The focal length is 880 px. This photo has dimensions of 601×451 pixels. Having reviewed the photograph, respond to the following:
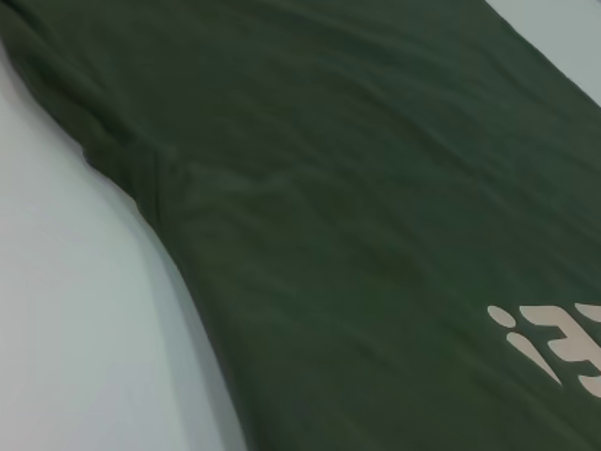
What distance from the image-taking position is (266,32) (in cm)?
52.6

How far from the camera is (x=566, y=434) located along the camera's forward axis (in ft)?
1.05

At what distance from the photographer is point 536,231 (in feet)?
1.52

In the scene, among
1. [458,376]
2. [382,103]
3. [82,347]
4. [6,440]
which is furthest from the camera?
[382,103]

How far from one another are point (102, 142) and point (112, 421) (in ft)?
0.43

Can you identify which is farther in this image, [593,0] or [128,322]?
[593,0]

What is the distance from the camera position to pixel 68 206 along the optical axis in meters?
0.30

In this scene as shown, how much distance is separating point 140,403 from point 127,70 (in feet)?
0.66

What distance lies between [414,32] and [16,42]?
0.36 metres

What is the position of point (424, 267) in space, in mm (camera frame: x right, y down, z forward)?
(53, 18, 378)

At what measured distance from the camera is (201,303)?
0.29m

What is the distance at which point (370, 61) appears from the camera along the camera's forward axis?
1.864ft

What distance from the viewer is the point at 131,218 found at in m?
0.32

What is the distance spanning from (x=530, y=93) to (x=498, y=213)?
233 millimetres

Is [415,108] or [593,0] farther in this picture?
[593,0]

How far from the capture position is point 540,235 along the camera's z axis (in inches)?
18.24

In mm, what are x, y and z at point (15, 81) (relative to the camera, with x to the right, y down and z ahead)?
(-113, -57, 355)
